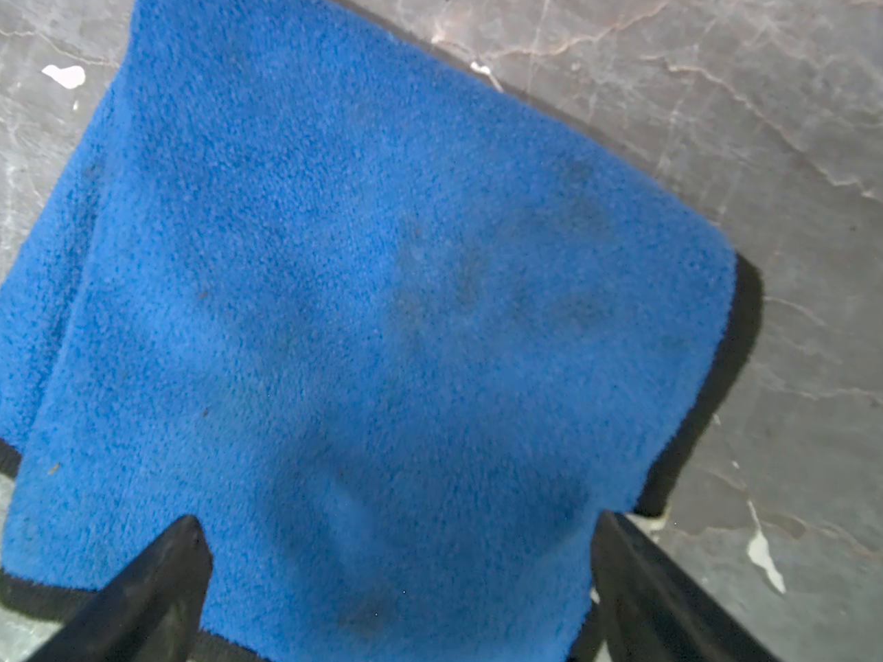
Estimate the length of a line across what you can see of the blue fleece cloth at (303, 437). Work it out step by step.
Real size ≈ 14.8 cm
Edge pixels: (216, 633), (465, 75)
Size in pixels = √((465 − 216)² + (633 − 75)²) = 611 px
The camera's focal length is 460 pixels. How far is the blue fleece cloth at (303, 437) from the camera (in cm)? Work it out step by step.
Depth = focal length × real size ÷ size in pixels = 460 × 14.8 ÷ 611 = 11.1 cm
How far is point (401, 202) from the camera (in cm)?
11.5
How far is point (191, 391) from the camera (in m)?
0.12
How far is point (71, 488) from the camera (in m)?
0.12
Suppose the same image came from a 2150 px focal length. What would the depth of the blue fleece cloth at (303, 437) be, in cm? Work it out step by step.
Depth = focal length × real size ÷ size in pixels = 2150 × 14.8 ÷ 611 = 52.1 cm
